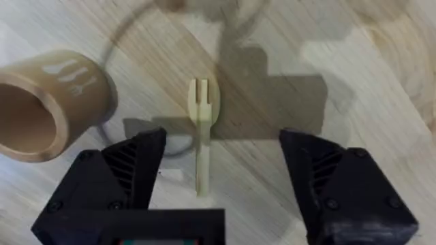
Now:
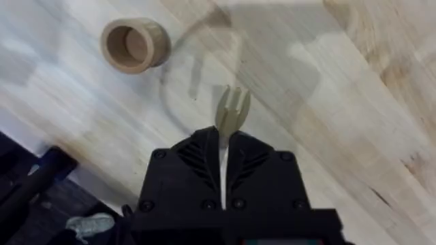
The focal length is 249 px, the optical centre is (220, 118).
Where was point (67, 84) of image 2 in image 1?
out of view
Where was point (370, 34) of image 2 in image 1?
out of view
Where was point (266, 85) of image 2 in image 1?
[268, 157]
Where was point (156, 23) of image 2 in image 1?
[86, 62]
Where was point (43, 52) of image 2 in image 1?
out of view
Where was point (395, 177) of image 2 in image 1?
out of view
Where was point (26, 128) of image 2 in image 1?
out of view
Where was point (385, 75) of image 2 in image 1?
out of view
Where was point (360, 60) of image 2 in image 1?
[419, 129]
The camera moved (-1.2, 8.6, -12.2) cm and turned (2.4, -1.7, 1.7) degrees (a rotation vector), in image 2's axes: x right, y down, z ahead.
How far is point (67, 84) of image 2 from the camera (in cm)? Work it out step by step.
Same point in image 1: out of view, so can't triangulate
Depth by eye ≈ 34.2 cm
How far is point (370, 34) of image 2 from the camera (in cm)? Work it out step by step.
Same point in image 1: out of view, so can't triangulate
Depth by eye ≈ 30.5 cm
